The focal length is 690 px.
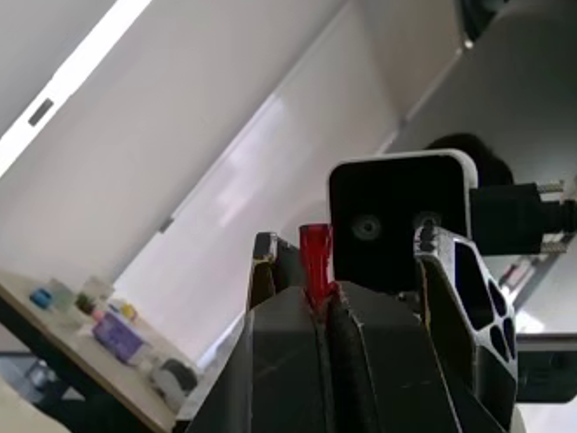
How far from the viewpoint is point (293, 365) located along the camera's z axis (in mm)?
69

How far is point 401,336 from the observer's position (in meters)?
0.075

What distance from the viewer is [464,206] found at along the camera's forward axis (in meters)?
0.215

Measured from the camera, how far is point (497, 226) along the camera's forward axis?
0.214 metres

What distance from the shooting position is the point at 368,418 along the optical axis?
0.211 ft

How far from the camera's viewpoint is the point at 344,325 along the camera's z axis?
0.080 meters
